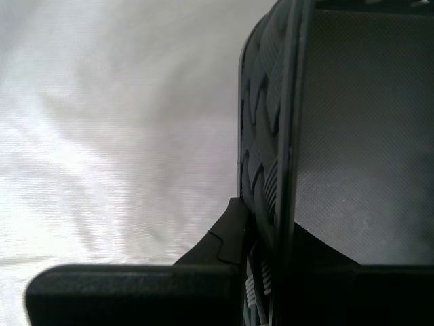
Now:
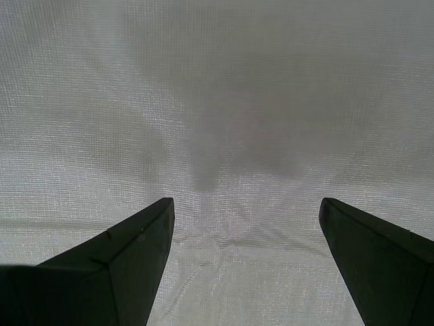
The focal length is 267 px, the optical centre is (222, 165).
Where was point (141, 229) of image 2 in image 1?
on the gripper
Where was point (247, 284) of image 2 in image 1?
hidden
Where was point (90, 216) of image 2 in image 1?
[23, 251]
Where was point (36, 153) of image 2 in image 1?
out of view
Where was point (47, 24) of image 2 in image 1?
out of view
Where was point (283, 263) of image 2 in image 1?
hidden
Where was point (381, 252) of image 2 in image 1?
on the gripper
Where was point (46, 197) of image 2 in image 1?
out of view
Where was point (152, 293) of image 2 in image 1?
on the gripper
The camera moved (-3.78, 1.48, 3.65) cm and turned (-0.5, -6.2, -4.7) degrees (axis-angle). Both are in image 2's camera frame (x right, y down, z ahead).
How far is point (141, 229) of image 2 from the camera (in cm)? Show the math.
Match in image 1: it moves with the camera, so can't triangulate
Depth ~ 7.4 cm
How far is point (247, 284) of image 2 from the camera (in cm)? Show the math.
Match in image 1: hidden, so can't triangulate
Depth ~ 13.4 cm
